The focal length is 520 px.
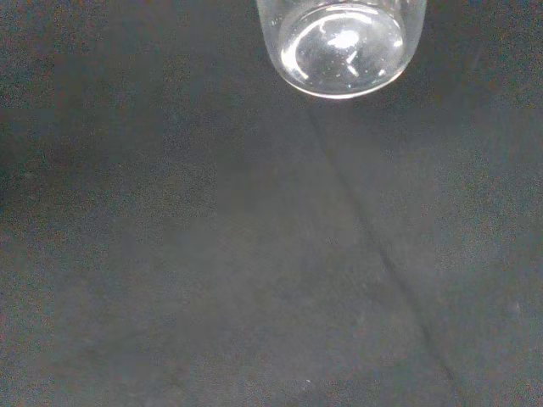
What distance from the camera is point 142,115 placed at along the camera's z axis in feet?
1.158

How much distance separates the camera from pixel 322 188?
311 millimetres

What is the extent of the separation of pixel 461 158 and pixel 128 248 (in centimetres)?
20.6

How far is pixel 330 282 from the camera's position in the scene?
283 mm

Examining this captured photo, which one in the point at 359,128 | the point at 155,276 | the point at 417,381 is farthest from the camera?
the point at 359,128

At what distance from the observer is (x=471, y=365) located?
0.858 feet

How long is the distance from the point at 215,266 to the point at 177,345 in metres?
0.047

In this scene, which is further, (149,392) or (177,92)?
(177,92)

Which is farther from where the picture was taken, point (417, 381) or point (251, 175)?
point (251, 175)

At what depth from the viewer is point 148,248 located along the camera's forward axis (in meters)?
0.302

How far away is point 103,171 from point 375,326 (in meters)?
0.193

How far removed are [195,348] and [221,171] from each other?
0.359 ft

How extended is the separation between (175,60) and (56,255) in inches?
6.28

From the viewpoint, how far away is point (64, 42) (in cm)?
39.8

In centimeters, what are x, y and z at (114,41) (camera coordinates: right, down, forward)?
(-11.9, -12.2, 39.0)

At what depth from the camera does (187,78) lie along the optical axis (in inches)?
14.37

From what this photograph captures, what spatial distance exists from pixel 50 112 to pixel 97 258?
126 mm

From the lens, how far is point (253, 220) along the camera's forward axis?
0.304 meters

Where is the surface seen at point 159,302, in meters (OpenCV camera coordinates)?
(-0.063, 0.054, 0.286)

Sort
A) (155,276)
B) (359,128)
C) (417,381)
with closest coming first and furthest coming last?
(417,381), (155,276), (359,128)

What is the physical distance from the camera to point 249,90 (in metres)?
0.354

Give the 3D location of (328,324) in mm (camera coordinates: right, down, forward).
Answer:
(29, 63, 272)

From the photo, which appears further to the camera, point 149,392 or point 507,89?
point 507,89
